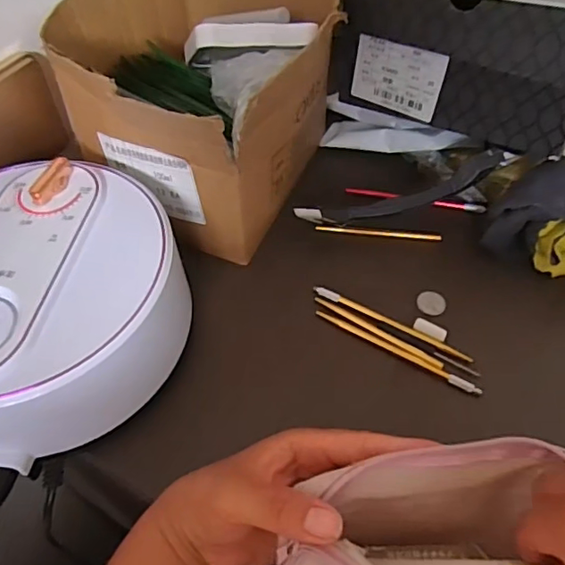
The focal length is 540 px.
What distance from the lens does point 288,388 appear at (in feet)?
1.361

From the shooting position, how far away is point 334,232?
47.8cm

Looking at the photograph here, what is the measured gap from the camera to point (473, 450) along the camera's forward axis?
0.273m

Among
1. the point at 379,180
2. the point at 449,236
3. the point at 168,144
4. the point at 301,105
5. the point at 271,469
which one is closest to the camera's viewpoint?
the point at 271,469

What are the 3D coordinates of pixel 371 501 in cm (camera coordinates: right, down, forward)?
(4.5, 11.0, 27.5)

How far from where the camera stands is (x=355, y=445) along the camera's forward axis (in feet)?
0.931

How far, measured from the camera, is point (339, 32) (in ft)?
1.499

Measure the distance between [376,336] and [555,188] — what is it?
0.181m

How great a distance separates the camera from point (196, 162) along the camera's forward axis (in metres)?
0.375

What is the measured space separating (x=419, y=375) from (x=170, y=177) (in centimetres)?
23.8

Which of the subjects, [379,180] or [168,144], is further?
[379,180]

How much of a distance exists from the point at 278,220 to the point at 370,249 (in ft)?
0.288

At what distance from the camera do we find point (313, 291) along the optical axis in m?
0.437

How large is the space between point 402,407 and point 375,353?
0.141 feet

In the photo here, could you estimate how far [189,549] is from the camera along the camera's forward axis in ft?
0.950

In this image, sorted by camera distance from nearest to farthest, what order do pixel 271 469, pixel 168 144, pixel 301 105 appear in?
1. pixel 271 469
2. pixel 168 144
3. pixel 301 105

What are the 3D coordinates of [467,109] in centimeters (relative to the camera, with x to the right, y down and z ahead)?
(15.2, -14.3, 44.1)

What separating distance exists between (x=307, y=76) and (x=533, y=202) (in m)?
0.199

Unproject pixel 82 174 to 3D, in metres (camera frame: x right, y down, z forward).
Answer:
(-0.145, -0.079, 0.386)

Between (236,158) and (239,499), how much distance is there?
216 mm

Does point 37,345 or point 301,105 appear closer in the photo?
point 37,345

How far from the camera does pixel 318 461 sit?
0.950 ft

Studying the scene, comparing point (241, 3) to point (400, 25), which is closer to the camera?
point (400, 25)
